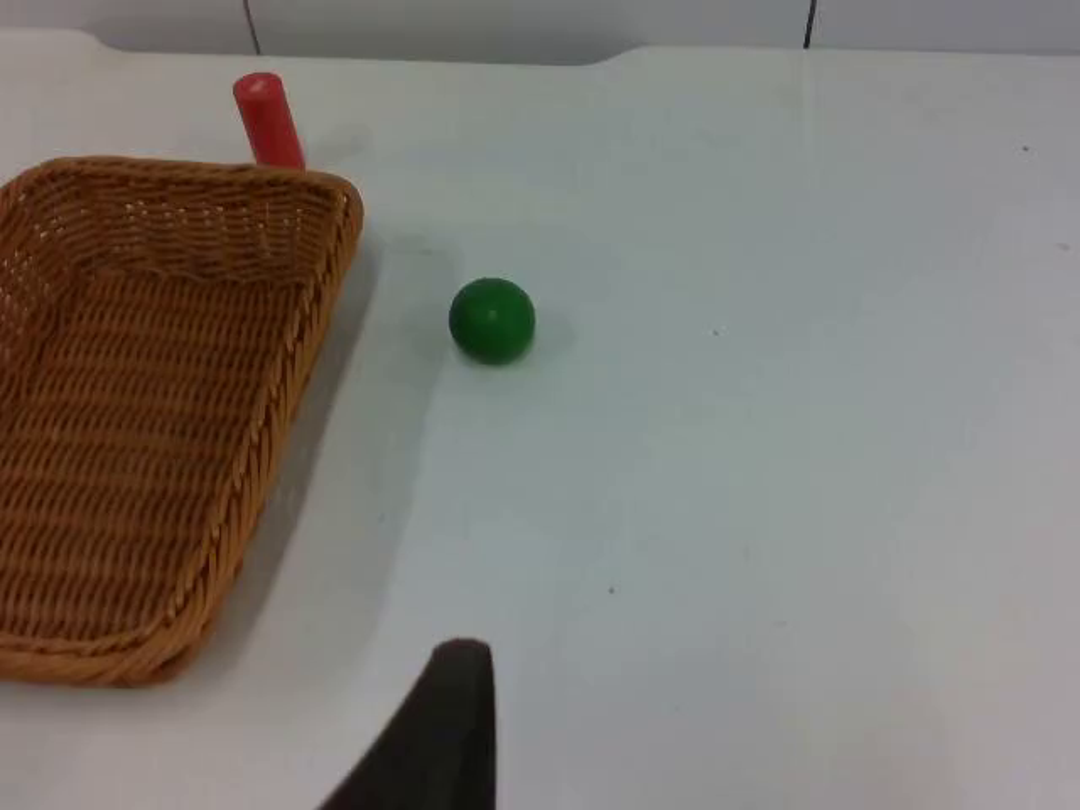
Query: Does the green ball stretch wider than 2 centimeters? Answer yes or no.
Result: Yes.
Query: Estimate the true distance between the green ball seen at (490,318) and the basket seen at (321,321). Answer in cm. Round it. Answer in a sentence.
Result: The direct distance between the green ball and the basket works out to 8 centimeters.
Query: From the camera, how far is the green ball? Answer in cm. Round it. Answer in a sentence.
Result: The distance from the camera to the green ball is 49 centimeters.
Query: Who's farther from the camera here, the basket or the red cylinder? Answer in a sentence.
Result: Looking at the basket and the red cylinder, the one further back is the red cylinder.
